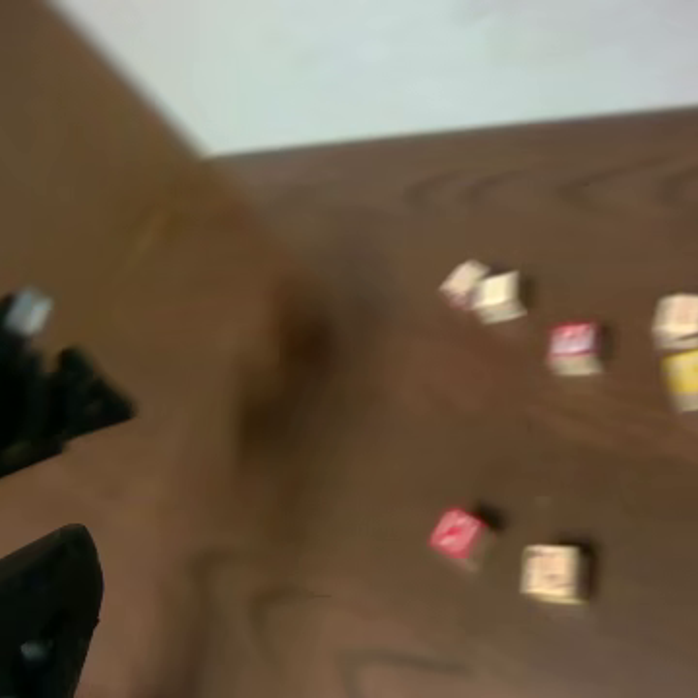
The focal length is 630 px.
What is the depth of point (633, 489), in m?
0.434
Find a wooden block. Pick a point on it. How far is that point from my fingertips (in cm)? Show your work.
Where the fingertips would meet: pixel (396, 577), depth ~ 9.5 cm
Wooden block: pixel (572, 359), depth ~ 48.4 cm
Forward = object depth - fingertip depth = 48.4 - 9.5 = 38.9 cm
Right of the fingertips ~ 13.5 cm
Down from the fingertips ~ -2.5 cm
Straight-line distance = sqrt(forward**2 + right**2 + down**2) = sqrt(38.9**2 + 13.5**2 + (-2.5)**2) = 41.3 cm
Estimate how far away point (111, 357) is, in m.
0.906
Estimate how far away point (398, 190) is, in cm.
75.0
